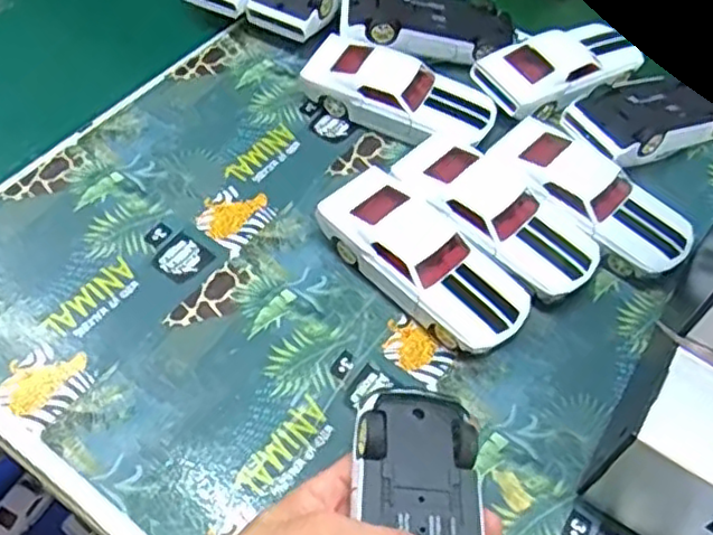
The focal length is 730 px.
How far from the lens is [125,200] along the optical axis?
44.8 cm

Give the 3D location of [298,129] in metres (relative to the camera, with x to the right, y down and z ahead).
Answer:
(-0.039, -0.093, 0.493)

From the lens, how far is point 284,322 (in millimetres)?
406

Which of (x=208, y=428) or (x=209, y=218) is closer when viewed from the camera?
(x=208, y=428)

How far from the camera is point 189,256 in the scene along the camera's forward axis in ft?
1.403

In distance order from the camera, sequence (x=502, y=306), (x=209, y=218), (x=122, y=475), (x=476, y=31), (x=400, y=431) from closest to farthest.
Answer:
(x=400, y=431) < (x=122, y=475) < (x=502, y=306) < (x=209, y=218) < (x=476, y=31)

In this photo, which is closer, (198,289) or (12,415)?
(12,415)

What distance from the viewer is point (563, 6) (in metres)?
0.663

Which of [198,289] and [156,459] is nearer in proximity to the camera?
[156,459]

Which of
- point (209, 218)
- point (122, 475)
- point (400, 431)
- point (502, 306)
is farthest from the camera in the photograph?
point (209, 218)

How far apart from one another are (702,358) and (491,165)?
174 mm

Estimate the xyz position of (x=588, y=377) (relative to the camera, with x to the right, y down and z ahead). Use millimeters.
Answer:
(126, 60, 397)

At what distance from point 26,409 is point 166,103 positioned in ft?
0.745

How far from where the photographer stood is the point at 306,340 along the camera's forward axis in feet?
1.316

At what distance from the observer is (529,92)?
19.01 inches

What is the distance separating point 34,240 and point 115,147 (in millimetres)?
83

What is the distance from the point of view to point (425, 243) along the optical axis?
40.3 centimetres

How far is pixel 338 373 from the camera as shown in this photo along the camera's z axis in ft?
1.280

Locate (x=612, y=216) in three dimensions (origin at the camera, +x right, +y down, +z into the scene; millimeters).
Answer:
(153, -30, 434)

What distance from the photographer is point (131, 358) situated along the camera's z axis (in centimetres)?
38.9

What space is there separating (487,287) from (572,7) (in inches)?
14.95

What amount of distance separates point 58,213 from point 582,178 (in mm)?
317

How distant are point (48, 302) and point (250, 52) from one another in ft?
0.776
